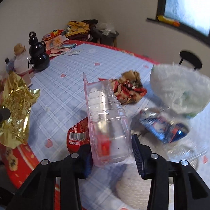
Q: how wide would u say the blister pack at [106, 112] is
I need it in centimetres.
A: Around 4.6 cm
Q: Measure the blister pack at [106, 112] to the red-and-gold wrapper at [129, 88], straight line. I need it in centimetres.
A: Around 18.7 cm
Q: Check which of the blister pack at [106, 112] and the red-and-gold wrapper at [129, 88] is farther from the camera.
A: The red-and-gold wrapper
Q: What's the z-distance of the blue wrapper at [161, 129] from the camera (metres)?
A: Around 0.202 m
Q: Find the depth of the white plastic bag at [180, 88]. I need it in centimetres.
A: Around 23.1 cm
